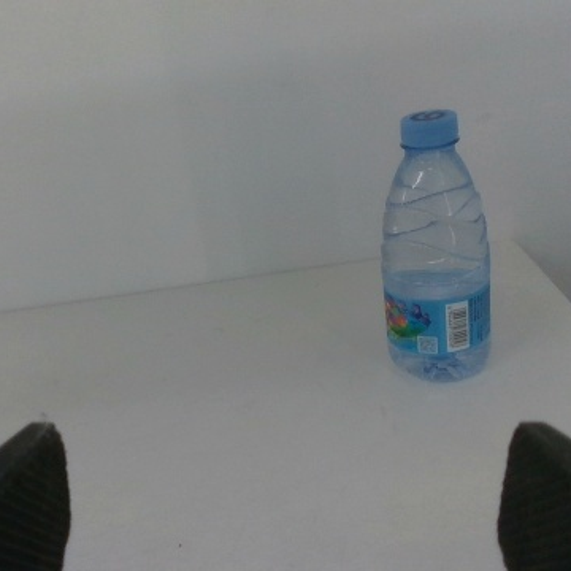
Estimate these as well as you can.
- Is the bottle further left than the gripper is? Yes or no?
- no
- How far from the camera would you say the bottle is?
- 413 mm
